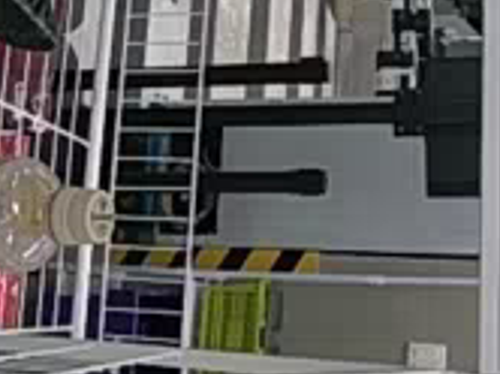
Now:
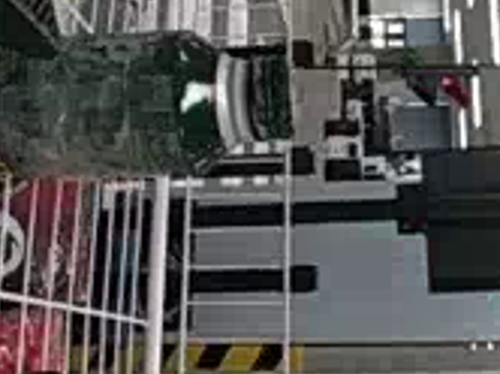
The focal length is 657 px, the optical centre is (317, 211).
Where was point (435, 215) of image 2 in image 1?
[433, 119]
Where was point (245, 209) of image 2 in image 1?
[256, 110]
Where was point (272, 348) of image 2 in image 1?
[291, 253]
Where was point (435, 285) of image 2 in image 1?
[432, 188]
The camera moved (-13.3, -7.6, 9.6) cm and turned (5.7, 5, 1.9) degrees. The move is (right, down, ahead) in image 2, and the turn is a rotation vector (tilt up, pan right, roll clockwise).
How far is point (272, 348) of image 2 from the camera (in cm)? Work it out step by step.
In image 1: (291, 253)
Lens distortion: small
With the camera's turn undone = (291, 253) rotated by (-5.7, -5, -1.9) degrees = (235, 322)
Shift in x = 235 − 272 = -37 px
Pixels from centre = 235 − 317 = -82 px
Depth = (focal length × move right − pixels from centre × move ahead) / shift = (657 × (-13.3) − (-82) × 9.6) / (-37) = (-8738.1 − (-787.2)) / (-37) = -7950.9 / (-37) = 214.9 cm
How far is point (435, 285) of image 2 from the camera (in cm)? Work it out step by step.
In image 1: (432, 188)
Lens distortion: small
With the camera's turn undone = (432, 188) rotated by (-5.7, -5, -1.9) degrees = (374, 251)
Shift in x = 374 − 435 = -61 px
Pixels from centre = 374 − 317 = 57 px
Depth = (focal length × move right − pixels from centre × move ahead) / shift = (657 × (-13.3) − 57 × 9.6) / (-61) = (-8738.1 − 547.2) / (-61) = -9285.3 / (-61) = 152.2 cm
